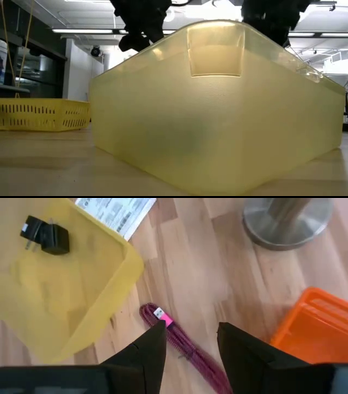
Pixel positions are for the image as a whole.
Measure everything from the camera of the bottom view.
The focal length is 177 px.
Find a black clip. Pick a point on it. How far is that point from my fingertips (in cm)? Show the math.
Where the fingertips would meet: at (194, 327), depth ≈ 10.9 cm
Black clip: at (46, 235), depth ≈ 28.1 cm
Forward = object depth − fingertip depth = 28.1 − 10.9 = 17.2 cm
Right of the fingertips ≈ -22.1 cm
Down from the fingertips ≈ -11.7 cm
Total distance = √(forward² + right² + down²) = √(17.2² + (-22.1)² + (-11.7)²) = 30.4 cm
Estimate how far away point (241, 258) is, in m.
0.242
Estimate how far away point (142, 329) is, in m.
0.265
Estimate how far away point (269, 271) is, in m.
0.233
